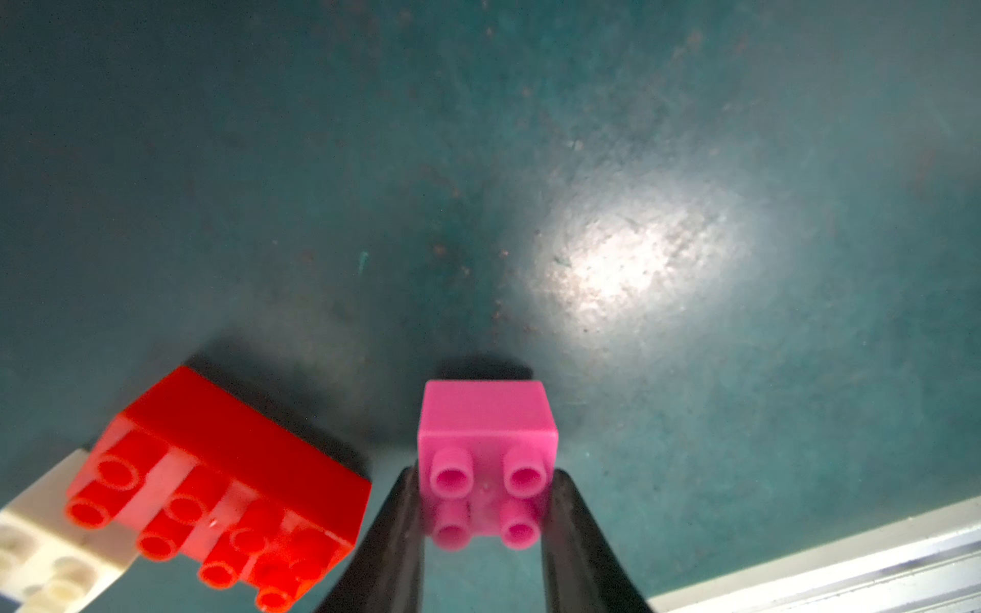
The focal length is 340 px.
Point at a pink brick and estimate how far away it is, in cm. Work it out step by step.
Position in the image: (488, 435)
Edges: (419, 465), (554, 465)
Span in the image = 554 − 419 = 135 px
Real span ≈ 3.1 cm
Distance = focal length × real span ÷ span in the image = 340 × 3.1 ÷ 135 = 7.8 cm
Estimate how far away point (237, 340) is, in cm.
8.9
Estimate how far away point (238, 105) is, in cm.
7.1
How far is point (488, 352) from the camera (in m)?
0.092
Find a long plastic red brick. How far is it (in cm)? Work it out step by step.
Position in the image: (226, 492)
Edges: (107, 429), (329, 570)
Span in the image = √((329 − 107)² + (570 − 429)²) = 263 px
Real span ≈ 5.6 cm
Distance = focal length × real span ÷ span in the image = 340 × 5.6 ÷ 263 = 7.2 cm
